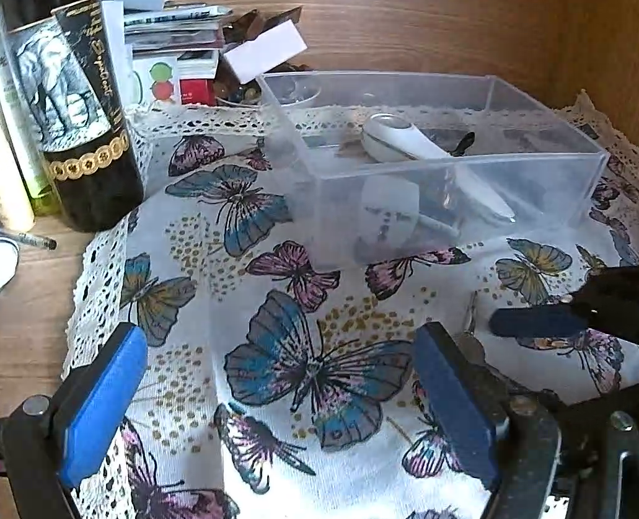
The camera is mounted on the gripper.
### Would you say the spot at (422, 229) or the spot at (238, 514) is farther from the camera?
The spot at (422, 229)

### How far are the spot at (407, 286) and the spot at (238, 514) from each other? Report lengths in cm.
15 centimetres

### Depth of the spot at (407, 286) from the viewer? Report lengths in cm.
22 centimetres

